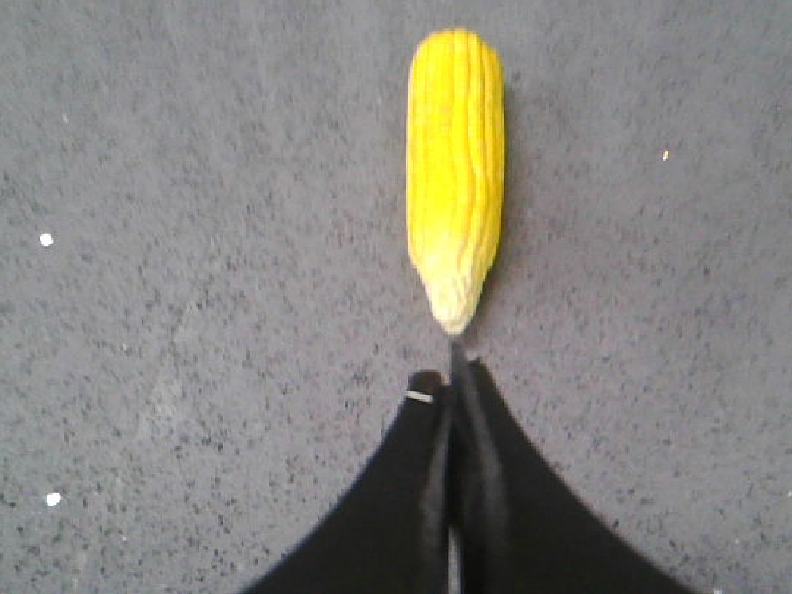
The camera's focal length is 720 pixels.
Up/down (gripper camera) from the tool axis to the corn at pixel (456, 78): up
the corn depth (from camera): 14.2in
